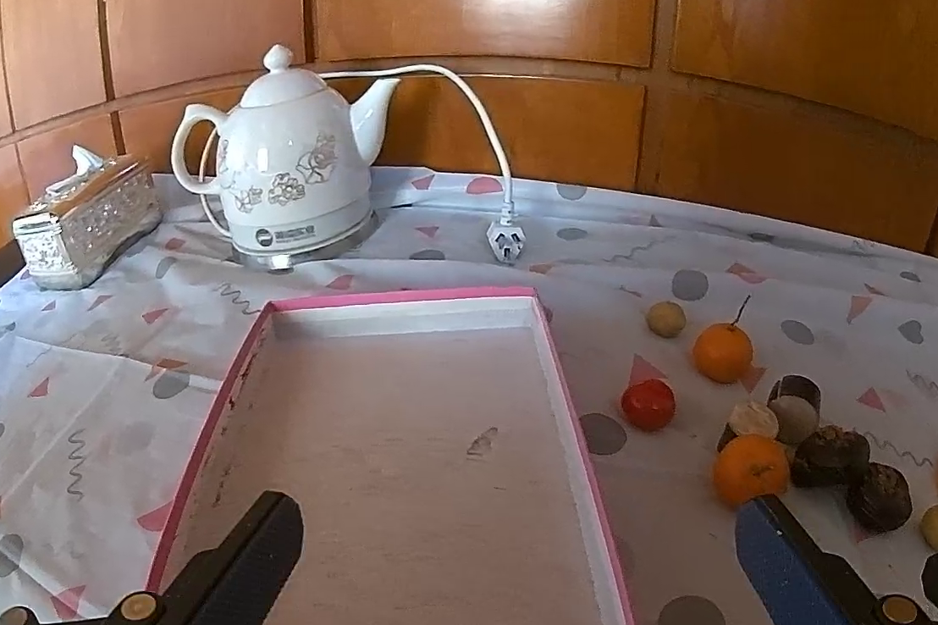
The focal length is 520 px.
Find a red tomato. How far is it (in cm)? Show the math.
Pixel: (647, 402)
Edges: (624, 414), (674, 397)
Size in the image = √((674 - 624)² + (414 - 397)²) = 53 px
True size ≈ 3.0 cm
Depth = focal length × true size / size in the image = 520 × 3.0 / 53 = 29.4 cm
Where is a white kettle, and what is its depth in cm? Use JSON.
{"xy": [294, 150], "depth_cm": 38.6}
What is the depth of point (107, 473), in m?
0.230
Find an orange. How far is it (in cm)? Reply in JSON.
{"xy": [750, 467], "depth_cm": 22.7}
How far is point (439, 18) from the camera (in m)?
0.458
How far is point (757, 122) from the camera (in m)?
0.468
